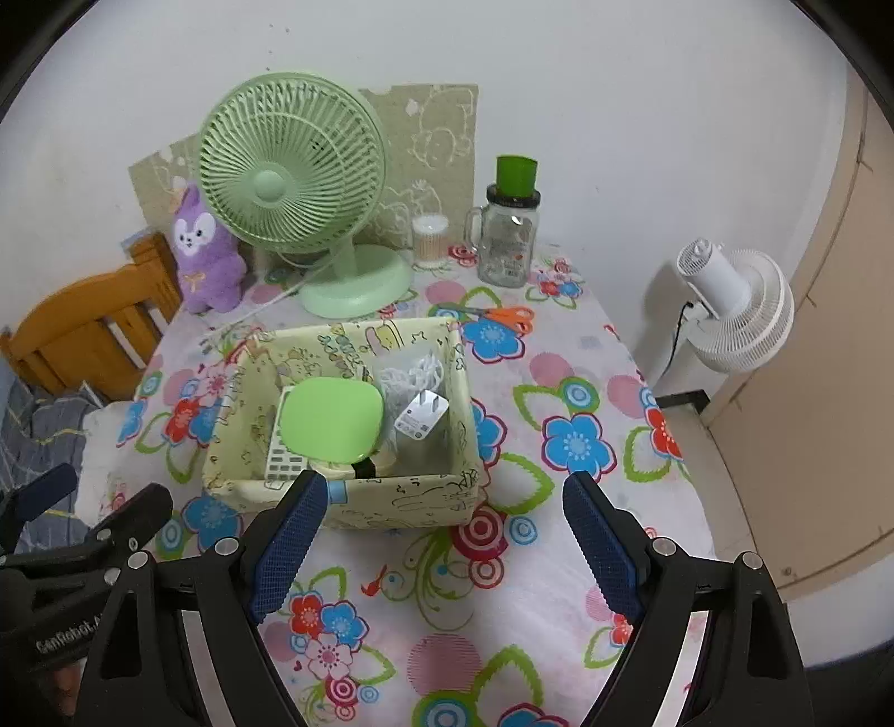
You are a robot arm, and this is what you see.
Which of the white charger plug located at [419, 420] or the cotton-swab jar located at [431, 240] would a wiper moving downward from the image's top border reach sooner?

the cotton-swab jar

Which is safer from a crop that removes the bottom part of the photo, the cotton-swab jar located at [431, 240] or the white charger plug located at [419, 420]?

the cotton-swab jar

In a smallest-to-largest lineup, would putting the cotton-swab jar located at [431, 240] after the white charger plug located at [419, 420] be a mistake?

no

